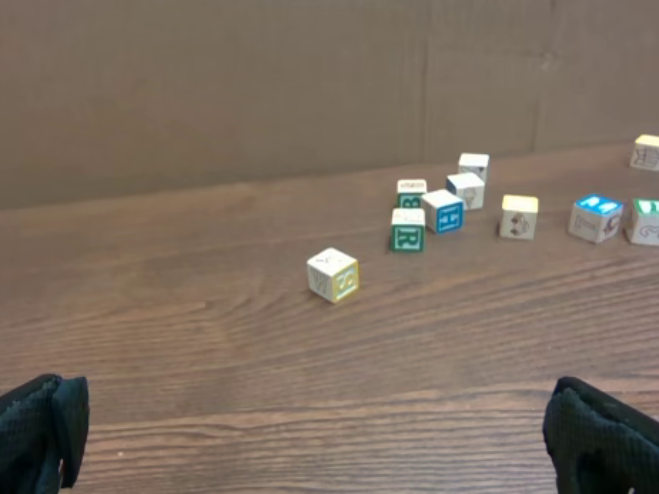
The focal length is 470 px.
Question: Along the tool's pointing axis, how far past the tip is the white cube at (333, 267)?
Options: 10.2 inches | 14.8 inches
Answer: 10.2 inches

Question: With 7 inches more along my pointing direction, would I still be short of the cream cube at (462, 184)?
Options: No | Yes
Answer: Yes

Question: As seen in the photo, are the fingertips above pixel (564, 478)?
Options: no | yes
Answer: yes

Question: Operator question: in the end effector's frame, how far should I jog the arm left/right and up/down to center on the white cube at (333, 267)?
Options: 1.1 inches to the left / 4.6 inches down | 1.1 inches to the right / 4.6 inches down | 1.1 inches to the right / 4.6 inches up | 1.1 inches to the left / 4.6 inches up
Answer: 1.1 inches to the right / 4.6 inches down

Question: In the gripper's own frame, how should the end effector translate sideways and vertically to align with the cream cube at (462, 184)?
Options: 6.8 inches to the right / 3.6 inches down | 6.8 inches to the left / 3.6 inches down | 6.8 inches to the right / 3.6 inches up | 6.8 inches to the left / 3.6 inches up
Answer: 6.8 inches to the right / 3.6 inches down

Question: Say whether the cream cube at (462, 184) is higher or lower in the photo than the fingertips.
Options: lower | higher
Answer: higher

